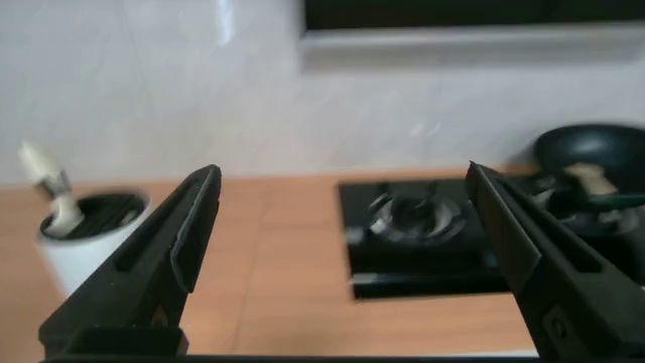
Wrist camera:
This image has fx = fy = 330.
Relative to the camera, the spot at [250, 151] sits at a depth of 0.952 m.
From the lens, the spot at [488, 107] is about 0.911 m away.
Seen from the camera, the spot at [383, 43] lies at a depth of 0.725 m.
